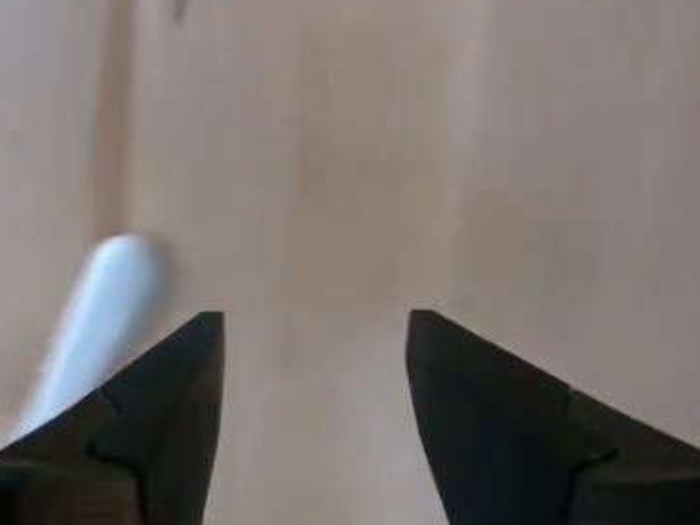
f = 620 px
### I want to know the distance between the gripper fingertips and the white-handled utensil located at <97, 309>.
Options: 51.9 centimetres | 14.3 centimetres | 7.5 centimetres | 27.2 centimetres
7.5 centimetres

